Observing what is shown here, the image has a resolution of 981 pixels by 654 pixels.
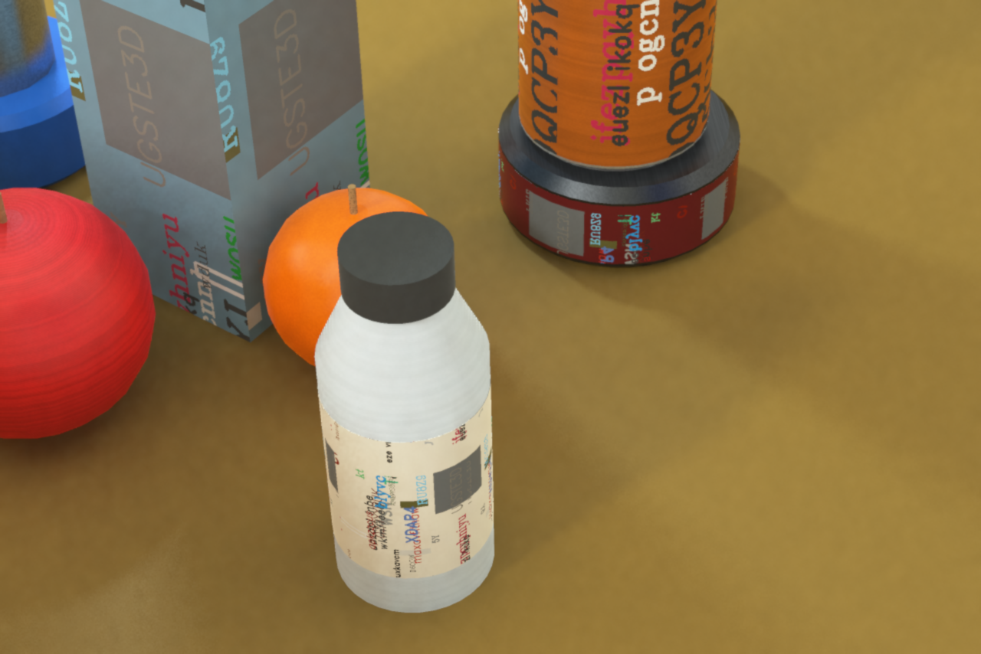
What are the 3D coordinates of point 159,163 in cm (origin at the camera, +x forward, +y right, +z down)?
(60.4, -10.6, -5.2)

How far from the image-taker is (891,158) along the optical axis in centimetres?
70.3

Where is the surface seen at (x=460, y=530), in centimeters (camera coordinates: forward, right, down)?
(52.8, -0.8, 5.7)

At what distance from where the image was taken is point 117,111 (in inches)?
23.66

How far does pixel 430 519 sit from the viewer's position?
1.702 feet

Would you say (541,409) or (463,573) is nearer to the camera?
(463,573)

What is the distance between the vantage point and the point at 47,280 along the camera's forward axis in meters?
0.554

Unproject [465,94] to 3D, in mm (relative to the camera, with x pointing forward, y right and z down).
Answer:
(739, -10, -91)

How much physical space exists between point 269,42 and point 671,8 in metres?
0.128

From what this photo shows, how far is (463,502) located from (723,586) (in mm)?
84

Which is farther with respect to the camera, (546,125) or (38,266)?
(546,125)

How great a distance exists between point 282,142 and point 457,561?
0.503 feet

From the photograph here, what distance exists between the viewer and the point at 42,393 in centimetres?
56.0

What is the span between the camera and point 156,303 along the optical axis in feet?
2.126

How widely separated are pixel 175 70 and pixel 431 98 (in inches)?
7.19

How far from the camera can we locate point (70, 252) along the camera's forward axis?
0.562 metres

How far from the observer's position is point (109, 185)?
0.628m

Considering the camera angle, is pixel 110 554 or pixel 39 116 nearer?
pixel 110 554

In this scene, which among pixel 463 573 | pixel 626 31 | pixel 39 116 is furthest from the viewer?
pixel 39 116

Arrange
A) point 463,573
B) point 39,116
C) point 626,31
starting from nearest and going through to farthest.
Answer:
point 463,573 → point 626,31 → point 39,116

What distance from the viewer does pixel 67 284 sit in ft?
1.828

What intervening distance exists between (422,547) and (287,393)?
0.107m

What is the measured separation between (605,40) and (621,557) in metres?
0.166
